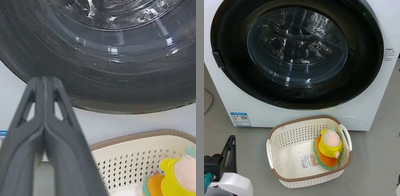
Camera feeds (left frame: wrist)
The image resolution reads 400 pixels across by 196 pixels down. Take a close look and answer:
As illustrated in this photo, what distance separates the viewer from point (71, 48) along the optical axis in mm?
459

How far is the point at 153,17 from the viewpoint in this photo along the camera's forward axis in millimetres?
478

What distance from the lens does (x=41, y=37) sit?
16.81 inches

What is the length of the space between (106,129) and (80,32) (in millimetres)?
227

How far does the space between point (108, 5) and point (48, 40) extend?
12.2 cm

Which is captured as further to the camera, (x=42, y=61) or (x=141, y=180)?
(x=141, y=180)

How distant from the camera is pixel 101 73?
0.469m

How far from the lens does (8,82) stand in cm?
49.6

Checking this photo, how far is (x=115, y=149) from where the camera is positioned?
1.917 ft

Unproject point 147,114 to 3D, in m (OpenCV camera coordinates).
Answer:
(0.096, 0.033, 0.577)

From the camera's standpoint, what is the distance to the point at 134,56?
19.11 inches

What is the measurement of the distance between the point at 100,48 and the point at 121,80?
70mm

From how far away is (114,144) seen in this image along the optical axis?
1.898 ft

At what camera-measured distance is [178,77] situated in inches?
18.80

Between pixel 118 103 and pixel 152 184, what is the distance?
0.217 m

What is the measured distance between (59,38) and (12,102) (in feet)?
0.564

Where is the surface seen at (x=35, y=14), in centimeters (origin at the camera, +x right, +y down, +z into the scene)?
(-9.9, -13.4, 41.4)

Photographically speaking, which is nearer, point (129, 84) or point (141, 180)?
point (129, 84)

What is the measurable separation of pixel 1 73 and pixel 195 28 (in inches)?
13.54

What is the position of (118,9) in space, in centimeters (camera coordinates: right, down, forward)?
(3.5, -15.3, 46.5)
